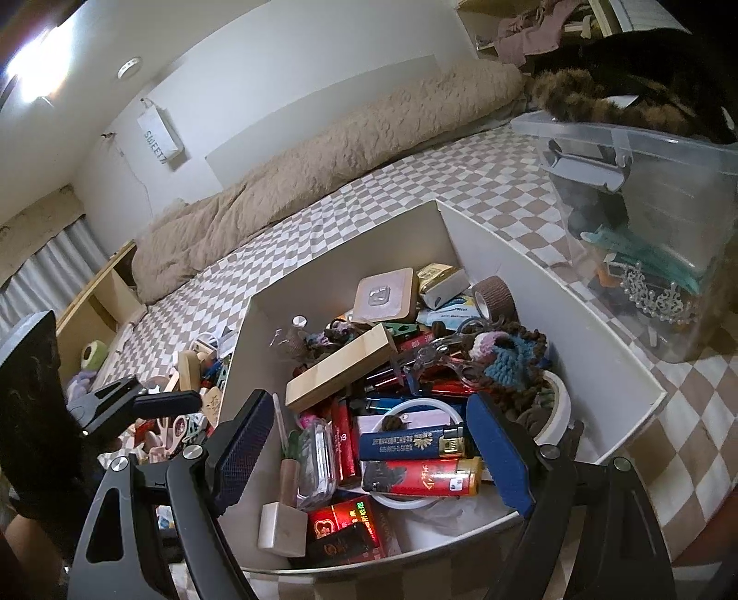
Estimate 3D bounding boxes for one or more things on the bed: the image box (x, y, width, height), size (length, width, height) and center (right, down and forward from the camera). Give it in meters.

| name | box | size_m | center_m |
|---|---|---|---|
| white box | [257, 502, 51, 55] | [0.041, 0.028, 0.081] | [-0.055, 0.185, 0.165] |

